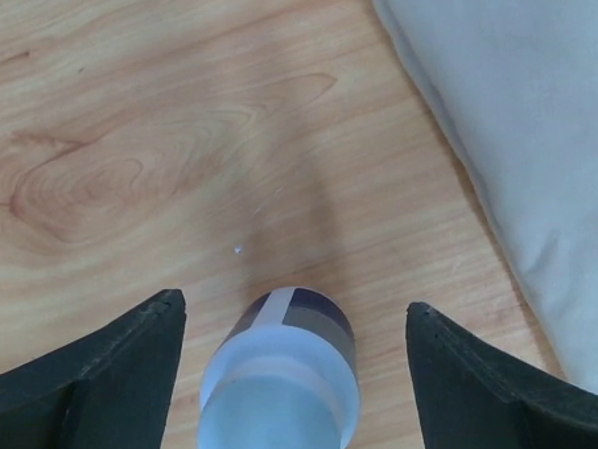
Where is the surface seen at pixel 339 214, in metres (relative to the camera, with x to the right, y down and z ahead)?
(0.017, -0.004, 0.214)

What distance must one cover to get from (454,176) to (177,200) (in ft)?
0.38

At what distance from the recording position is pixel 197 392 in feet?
0.74

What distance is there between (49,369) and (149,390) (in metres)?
0.03

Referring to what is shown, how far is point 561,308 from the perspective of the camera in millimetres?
190

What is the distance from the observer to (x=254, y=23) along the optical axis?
0.21 metres

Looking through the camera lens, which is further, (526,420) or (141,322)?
(141,322)

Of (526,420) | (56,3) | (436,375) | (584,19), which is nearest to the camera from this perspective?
(526,420)

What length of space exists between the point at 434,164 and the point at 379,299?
0.196 feet

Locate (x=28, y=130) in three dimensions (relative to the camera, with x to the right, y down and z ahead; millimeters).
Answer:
(-117, -41, 222)

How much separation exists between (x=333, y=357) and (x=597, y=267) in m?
0.11

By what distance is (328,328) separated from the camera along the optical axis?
0.539 feet

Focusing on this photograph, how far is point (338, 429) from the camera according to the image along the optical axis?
0.428 feet

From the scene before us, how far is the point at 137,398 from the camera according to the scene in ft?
0.35

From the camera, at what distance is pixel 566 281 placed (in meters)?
0.19

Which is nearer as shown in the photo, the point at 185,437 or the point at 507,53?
the point at 507,53

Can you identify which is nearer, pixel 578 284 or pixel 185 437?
pixel 578 284

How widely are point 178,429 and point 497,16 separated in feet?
0.69

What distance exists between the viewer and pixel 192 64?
8.42 inches

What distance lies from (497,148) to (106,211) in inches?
6.31

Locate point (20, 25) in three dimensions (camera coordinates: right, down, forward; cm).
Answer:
(-11.8, -8.4, 21.9)

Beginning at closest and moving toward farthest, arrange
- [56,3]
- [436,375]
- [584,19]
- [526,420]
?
1. [526,420]
2. [436,375]
3. [584,19]
4. [56,3]

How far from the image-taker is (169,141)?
0.714 ft
